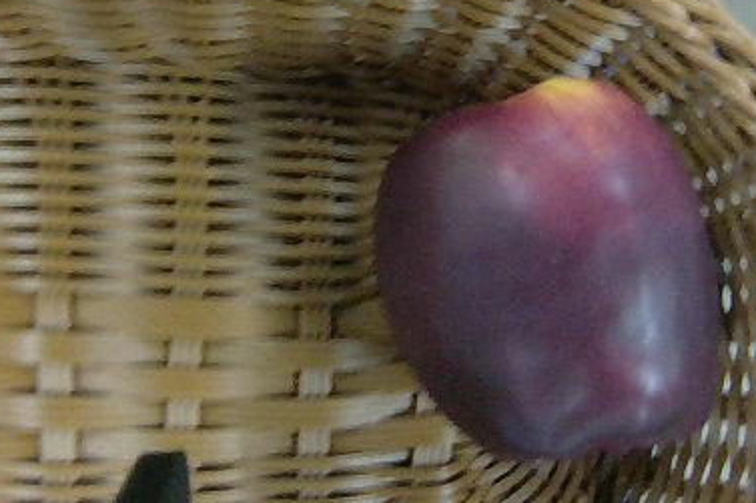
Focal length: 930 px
From the hand's current position, the dark red apple is to the right.
The fingertips would draw even with the dark red apple after a forward move of 4.0 centimeters.
